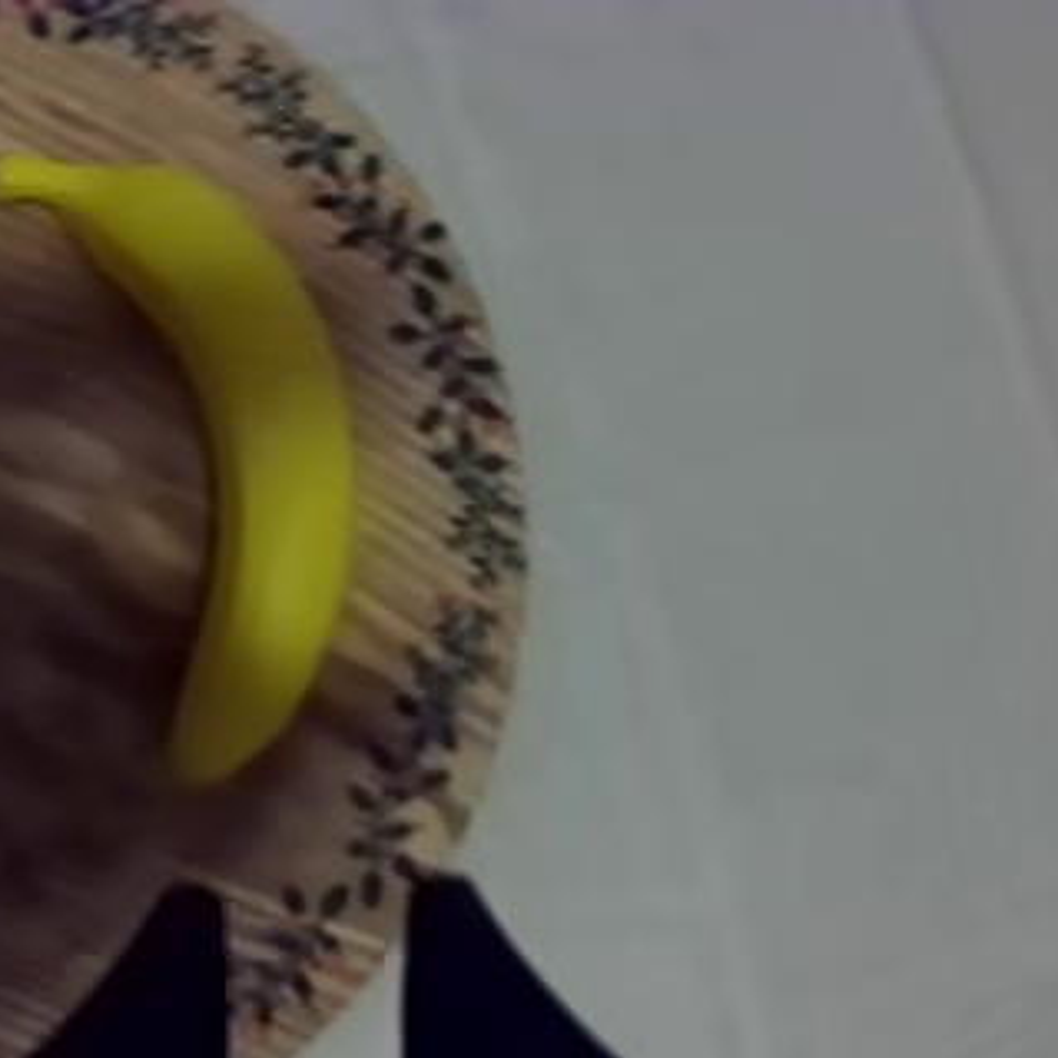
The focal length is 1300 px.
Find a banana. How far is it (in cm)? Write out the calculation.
Location: (263, 469)
Edge pixels: (130, 165), (301, 706)
Size in the image = √((301 − 130)² + (706 − 165)²) = 567 px
True size ≈ 12.7 cm
Depth = focal length × true size ÷ size in the image = 1300 × 12.7 ÷ 567 = 29.1 cm
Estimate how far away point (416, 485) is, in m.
0.31
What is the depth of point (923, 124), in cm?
39.0
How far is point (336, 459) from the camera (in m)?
0.28
